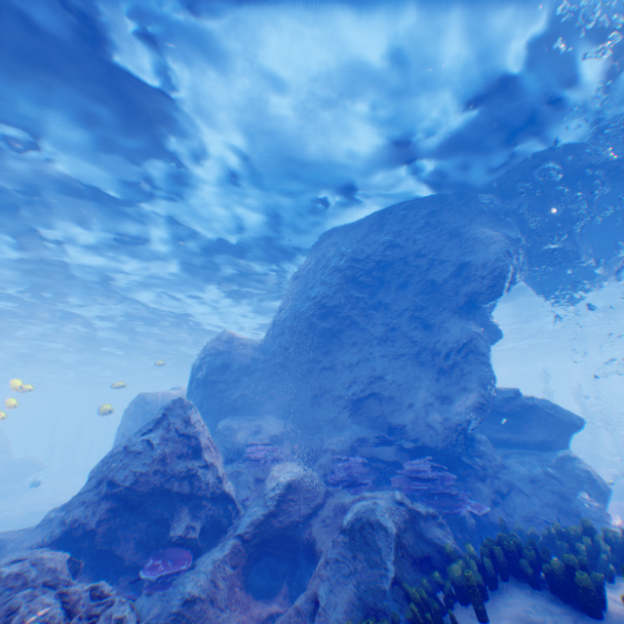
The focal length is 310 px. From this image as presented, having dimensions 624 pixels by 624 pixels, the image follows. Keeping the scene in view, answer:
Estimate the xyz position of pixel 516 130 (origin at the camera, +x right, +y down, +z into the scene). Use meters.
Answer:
(6.49, -5.78, 9.91)

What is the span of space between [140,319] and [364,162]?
20.7 metres

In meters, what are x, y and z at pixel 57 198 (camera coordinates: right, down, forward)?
(-9.52, -4.24, 11.65)

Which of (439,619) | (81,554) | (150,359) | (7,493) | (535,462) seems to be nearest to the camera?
(439,619)

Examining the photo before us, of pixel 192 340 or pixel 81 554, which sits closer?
pixel 81 554

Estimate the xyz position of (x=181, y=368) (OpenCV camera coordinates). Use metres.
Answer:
(-17.50, 7.54, 41.94)

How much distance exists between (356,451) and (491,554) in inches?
204

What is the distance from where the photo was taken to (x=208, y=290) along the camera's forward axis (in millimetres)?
19719

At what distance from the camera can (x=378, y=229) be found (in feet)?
42.2

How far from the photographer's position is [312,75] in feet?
26.5

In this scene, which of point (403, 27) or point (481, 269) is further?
point (481, 269)

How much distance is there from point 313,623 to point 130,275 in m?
17.6

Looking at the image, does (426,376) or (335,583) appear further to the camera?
(426,376)

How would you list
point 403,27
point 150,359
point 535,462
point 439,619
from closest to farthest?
1. point 439,619
2. point 403,27
3. point 535,462
4. point 150,359

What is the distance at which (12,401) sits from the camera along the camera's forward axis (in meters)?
12.0

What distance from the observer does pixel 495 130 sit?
988cm

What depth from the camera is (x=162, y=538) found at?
6668 mm

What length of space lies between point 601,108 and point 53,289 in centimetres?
2614

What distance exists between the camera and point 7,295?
749 inches

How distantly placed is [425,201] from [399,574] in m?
11.9

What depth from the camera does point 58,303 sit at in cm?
2048

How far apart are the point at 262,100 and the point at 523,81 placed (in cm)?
711

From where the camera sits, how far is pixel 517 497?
9.20 meters
